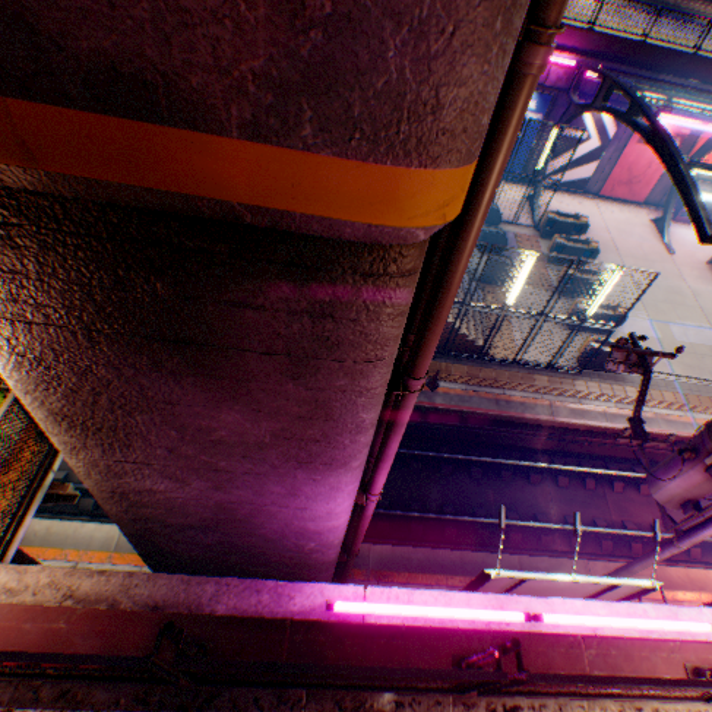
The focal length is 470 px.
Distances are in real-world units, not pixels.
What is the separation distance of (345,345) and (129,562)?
10.7 metres

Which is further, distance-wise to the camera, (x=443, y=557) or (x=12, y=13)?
(x=443, y=557)

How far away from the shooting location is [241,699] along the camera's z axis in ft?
16.1

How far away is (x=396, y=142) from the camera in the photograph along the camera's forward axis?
2062 millimetres

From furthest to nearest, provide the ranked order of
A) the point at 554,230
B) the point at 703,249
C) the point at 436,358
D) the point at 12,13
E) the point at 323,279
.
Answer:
the point at 703,249, the point at 554,230, the point at 436,358, the point at 323,279, the point at 12,13

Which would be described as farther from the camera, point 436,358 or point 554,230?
point 554,230

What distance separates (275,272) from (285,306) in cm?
27

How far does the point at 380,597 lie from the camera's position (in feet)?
17.9

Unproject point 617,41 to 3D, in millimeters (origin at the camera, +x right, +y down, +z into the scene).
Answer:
(11311, -13500, 19471)

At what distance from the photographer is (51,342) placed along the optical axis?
11.1 ft

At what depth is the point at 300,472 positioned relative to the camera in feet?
15.5

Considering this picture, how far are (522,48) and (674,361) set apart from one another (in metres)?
19.6

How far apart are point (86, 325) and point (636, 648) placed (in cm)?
590

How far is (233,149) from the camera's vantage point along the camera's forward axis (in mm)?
2148

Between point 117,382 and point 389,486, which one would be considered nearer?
point 117,382

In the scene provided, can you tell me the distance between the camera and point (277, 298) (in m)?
2.91

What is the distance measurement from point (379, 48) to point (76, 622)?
5106mm

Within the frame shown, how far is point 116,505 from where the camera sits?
5658 millimetres

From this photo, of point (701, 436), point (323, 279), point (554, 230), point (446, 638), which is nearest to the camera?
point (323, 279)

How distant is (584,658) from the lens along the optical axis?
453cm

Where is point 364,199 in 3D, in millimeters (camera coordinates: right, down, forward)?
(52, -753, 2280)

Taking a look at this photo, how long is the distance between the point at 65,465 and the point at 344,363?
44.4 feet

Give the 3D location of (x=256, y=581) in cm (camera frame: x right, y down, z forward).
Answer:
(-112, 259, 544)
